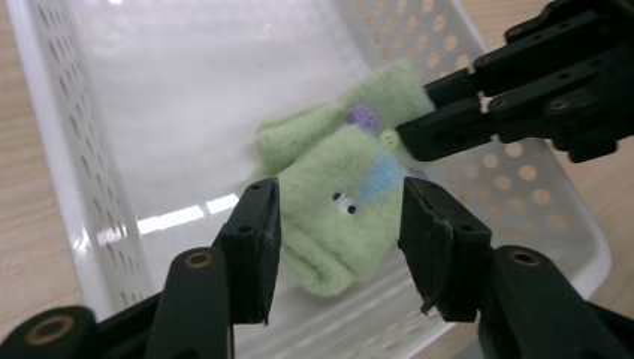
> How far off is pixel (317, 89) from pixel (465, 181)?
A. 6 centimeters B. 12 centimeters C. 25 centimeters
B.
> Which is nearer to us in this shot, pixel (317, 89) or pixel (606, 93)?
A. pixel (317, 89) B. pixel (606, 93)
B.
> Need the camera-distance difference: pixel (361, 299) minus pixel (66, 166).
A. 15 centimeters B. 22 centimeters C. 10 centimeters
C.
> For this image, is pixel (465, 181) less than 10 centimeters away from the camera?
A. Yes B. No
B.
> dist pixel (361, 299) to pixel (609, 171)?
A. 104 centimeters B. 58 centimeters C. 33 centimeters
C.
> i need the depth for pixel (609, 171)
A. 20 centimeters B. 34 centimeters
B.
